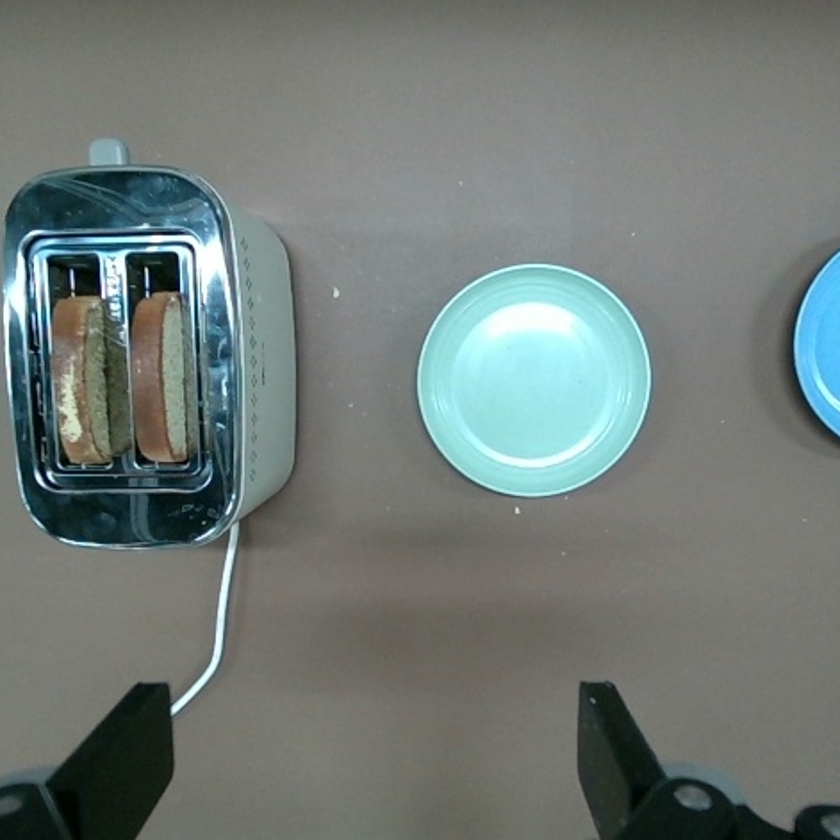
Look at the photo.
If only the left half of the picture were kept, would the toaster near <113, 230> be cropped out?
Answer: No
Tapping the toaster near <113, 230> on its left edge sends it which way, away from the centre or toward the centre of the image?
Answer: Toward the centre
